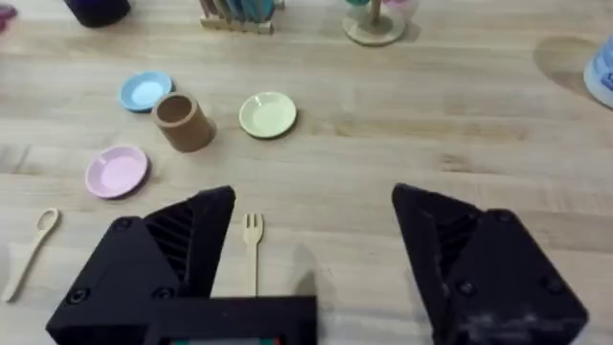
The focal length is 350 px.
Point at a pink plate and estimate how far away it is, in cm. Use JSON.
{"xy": [116, 172], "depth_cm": 45.7}
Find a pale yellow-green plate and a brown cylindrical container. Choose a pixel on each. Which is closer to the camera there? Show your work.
Pale yellow-green plate: at (266, 116), depth ≈ 49.4 cm
Brown cylindrical container: at (182, 121), depth ≈ 42.7 cm
Depths: 42.7 < 49.4
Answer: brown cylindrical container
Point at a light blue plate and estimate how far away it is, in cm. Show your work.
Position in the image: (147, 85)
Edge pixels: (125, 107), (163, 73)
Span in pixels = √((163 - 125)² + (107 - 73)²) = 51 px
Real span ≈ 7.7 cm
Depth = focal length · real span / span in pixels = 350 · 7.7 / 51 = 52.8 cm
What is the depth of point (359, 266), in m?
0.385
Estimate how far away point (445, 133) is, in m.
0.467
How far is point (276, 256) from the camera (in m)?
0.396
